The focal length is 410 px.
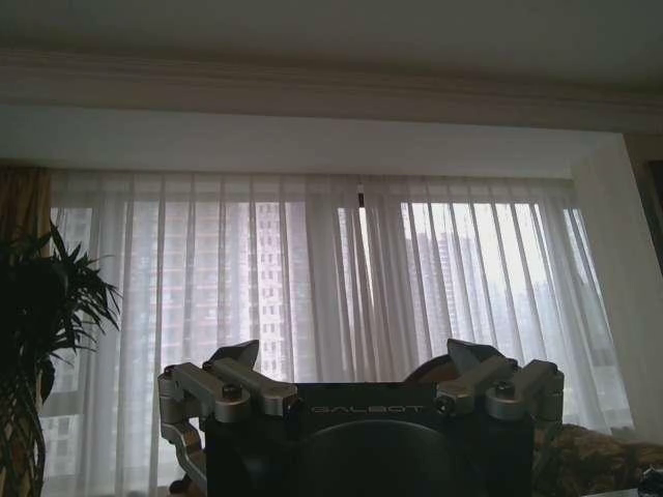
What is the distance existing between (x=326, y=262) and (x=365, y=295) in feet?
1.107

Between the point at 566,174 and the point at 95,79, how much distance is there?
300.3 cm

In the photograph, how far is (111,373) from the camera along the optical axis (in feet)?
7.598

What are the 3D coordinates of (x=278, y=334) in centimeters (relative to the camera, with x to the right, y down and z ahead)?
(-34.6, 50.9, 253.6)

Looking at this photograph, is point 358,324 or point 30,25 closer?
point 30,25

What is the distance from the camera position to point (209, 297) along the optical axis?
8.237 feet

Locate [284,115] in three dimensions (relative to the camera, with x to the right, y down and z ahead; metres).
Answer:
(-0.238, -0.659, 1.956)

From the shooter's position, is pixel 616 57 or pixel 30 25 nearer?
pixel 30 25

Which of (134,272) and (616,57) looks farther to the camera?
(134,272)

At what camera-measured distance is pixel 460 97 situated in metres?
2.142

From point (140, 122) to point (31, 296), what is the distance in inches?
35.77

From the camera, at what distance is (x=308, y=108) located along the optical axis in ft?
6.490

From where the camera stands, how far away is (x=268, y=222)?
8.901 ft

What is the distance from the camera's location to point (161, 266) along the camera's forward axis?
2.499 meters

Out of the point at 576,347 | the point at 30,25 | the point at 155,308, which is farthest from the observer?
the point at 576,347

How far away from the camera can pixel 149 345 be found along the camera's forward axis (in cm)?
237.7

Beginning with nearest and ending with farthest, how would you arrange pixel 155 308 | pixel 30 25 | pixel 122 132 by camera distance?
1. pixel 30 25
2. pixel 122 132
3. pixel 155 308

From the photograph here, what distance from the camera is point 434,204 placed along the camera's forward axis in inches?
119.26

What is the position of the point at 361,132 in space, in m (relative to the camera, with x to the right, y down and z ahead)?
(0.144, -0.643, 2.171)

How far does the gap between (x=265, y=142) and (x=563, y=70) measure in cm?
163.0

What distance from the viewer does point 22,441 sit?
1.648 m

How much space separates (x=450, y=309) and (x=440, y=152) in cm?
106.8

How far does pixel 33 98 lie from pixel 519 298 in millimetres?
3052
